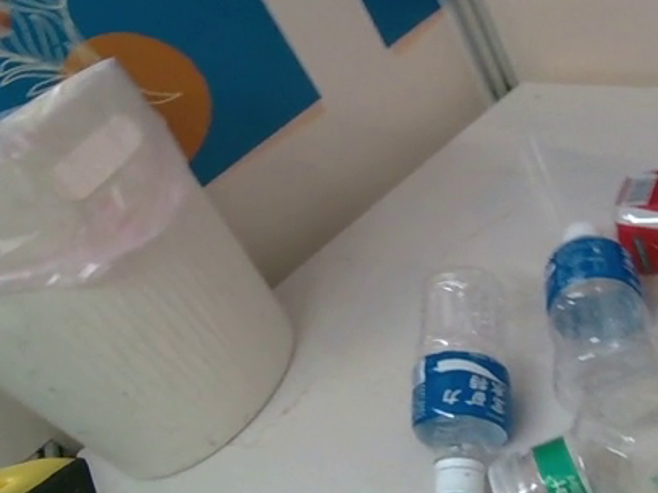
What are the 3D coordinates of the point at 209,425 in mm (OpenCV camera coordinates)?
(-101, 154, 552)

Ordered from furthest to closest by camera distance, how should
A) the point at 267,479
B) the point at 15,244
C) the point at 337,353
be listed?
1. the point at 337,353
2. the point at 267,479
3. the point at 15,244

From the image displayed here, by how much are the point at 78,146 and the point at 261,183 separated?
13.28 inches

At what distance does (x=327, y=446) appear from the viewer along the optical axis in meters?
0.494

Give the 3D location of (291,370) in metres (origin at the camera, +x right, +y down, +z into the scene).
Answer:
(-0.034, 0.117, 0.601)

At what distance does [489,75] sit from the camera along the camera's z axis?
863 millimetres

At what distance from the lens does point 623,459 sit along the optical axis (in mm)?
303

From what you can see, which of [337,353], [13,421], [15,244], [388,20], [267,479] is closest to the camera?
[15,244]

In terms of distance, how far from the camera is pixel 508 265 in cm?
54.8

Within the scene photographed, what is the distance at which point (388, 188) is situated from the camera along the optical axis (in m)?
0.852

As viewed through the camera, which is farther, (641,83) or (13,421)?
(13,421)

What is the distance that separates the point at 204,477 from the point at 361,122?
0.468m

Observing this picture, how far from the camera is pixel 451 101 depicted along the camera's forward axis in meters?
0.862

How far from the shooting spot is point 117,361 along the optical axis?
1.631ft

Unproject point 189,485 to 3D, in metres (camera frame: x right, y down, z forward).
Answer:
(-0.118, 0.204, 0.549)

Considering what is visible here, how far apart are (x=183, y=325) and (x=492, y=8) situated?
22.42 inches

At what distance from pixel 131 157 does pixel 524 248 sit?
0.333m

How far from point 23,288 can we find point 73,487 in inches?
15.49

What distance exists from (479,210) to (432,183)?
0.114 meters

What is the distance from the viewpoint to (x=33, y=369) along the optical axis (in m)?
0.493

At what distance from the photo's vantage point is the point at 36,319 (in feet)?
1.522

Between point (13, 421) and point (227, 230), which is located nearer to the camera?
point (227, 230)
